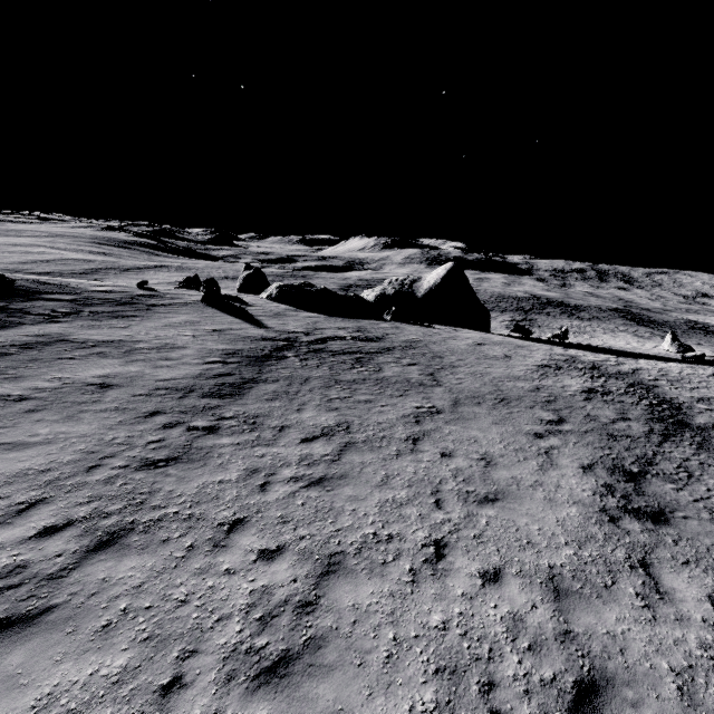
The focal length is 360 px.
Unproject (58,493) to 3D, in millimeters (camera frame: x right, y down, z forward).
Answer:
(-6374, 2919, 7625)

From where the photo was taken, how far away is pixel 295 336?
68.2 ft

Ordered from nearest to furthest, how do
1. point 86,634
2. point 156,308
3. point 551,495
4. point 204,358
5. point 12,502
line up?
point 86,634 < point 12,502 < point 551,495 < point 204,358 < point 156,308

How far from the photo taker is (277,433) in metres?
10.8

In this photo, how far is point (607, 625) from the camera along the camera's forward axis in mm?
5867

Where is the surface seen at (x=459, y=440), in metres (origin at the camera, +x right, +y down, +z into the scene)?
(3.26, 2.66, 11.41)

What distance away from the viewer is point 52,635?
16.4ft

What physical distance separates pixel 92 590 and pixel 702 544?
473 inches

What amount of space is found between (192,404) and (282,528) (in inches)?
257

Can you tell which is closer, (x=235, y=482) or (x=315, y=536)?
(x=315, y=536)

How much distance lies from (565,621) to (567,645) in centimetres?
41

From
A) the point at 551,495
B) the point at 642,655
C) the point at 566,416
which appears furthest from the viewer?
the point at 566,416

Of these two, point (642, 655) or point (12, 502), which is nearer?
point (642, 655)

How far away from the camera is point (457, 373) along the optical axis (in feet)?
58.0

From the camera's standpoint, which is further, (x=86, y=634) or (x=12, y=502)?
(x=12, y=502)

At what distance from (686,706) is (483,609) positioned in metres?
2.67

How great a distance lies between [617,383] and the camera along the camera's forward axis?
61.2 feet

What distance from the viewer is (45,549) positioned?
6.30 m

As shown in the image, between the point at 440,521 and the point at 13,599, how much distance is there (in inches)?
293

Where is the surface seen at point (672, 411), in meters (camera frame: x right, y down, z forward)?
(13.68, 2.35, 15.49)

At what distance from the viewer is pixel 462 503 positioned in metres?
8.47

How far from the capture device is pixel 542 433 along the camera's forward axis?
1240 centimetres

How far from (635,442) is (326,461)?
10840 mm
